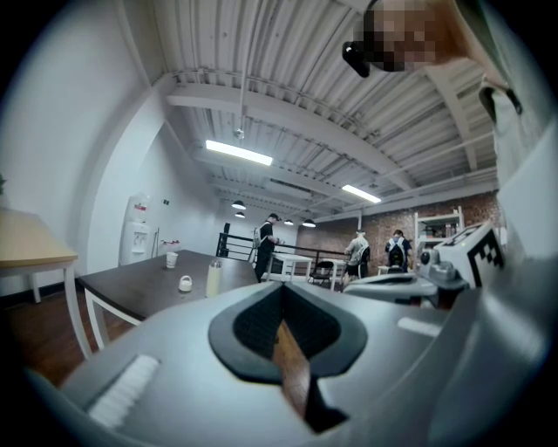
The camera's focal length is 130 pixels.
Checking: how far is the point at (324, 183) from my camera right now?
a) 7.6 ft b) 19.2 ft c) 4.7 ft d) 12.0 ft
d)
Is the point at (387, 221) at less than 5 ft from the camera?
a) No b) Yes
a)
Need the farther of the point at (379, 114) and the point at (379, 203) from the camera.
a) the point at (379, 203) b) the point at (379, 114)
a)
From the camera's viewpoint, is the point at (200, 207) closer in than the point at (239, 228)?
a) Yes b) No
a)
So how far away from us is the point at (259, 247) in this picture?
a) 8.7 ft b) 6.2 ft c) 12.3 ft d) 17.3 ft
a)
